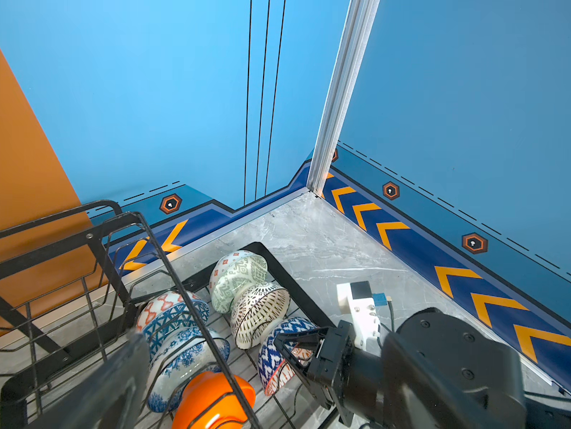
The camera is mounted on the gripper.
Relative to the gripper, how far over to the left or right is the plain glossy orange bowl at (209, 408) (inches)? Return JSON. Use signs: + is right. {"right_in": -2.5}
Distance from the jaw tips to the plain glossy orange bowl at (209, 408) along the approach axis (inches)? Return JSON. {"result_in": 3.5}
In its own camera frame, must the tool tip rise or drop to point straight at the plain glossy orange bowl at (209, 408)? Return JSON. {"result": "down"}
